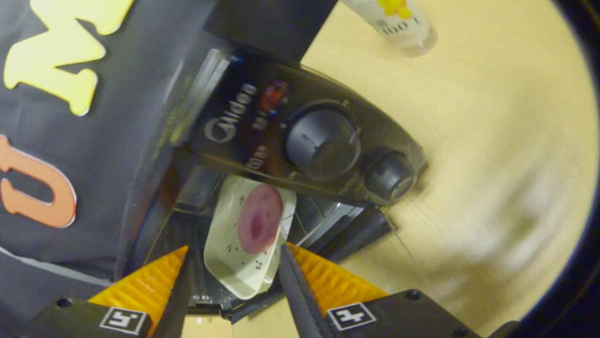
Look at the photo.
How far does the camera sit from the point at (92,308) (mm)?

Approximately 49 mm.

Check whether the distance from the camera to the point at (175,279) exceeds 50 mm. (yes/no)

Yes

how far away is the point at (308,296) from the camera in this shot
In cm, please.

Close to 9.3 cm.

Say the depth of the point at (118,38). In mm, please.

That's 326 mm.

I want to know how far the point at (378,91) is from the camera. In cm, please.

The camera is 26.9 cm from the point at (378,91).

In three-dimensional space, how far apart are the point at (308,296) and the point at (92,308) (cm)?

I'd say 8.5 cm.

